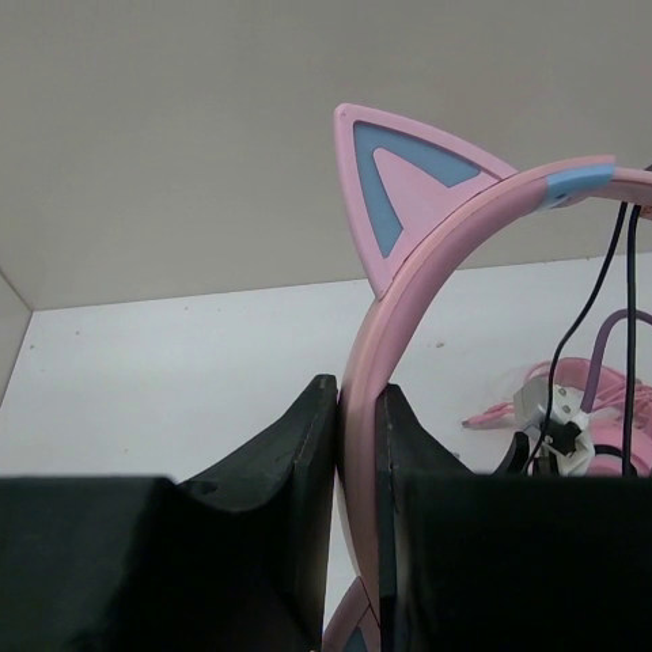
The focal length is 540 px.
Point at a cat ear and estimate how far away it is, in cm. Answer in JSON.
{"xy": [408, 173], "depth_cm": 13.9}
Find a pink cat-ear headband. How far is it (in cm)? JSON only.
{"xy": [425, 196], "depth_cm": 13.9}
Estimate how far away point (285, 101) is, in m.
0.593
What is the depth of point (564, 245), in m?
0.845
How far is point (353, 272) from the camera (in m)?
0.815
